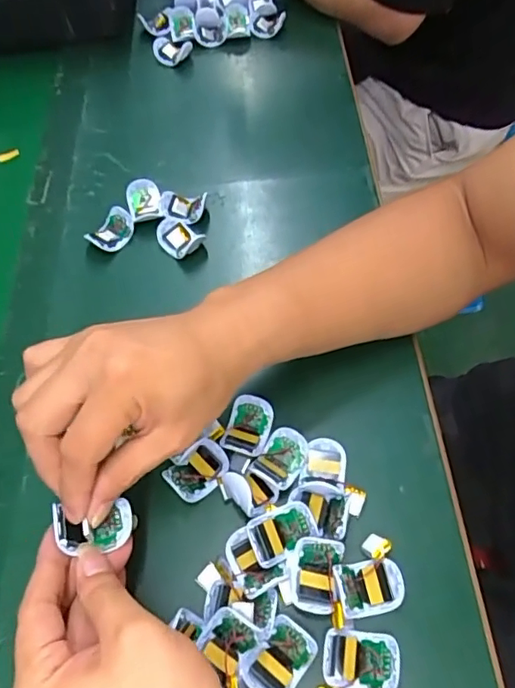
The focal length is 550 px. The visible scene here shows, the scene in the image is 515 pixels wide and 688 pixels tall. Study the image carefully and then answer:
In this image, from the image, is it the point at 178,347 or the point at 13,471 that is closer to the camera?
the point at 178,347

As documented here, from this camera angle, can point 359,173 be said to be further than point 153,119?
No

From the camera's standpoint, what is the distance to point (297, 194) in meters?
0.53

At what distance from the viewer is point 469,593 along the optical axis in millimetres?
363

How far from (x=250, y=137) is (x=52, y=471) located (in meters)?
0.40

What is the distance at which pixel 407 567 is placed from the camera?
0.38 meters

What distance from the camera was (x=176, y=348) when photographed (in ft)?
0.98

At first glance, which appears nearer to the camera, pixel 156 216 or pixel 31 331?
pixel 31 331

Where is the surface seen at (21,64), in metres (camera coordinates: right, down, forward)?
(-0.302, -0.357, 0.708)

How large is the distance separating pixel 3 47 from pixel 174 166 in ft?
1.06

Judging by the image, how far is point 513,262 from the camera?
0.40 metres

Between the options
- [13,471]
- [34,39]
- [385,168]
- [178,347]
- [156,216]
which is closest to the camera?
[178,347]

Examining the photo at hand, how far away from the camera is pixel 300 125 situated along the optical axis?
1.902 ft

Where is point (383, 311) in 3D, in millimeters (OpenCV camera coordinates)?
(88, -23, 380)

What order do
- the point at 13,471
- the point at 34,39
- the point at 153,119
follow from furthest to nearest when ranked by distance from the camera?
the point at 34,39 → the point at 153,119 → the point at 13,471

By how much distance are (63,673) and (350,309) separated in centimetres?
25.6

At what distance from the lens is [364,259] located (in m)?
0.39

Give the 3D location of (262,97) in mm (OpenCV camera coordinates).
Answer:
(5, -277, 619)

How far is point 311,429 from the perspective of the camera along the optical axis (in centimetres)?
40.5

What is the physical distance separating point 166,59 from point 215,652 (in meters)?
0.61

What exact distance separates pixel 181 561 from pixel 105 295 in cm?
22.8

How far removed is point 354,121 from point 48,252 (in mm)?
344

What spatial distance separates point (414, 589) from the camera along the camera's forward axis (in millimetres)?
370
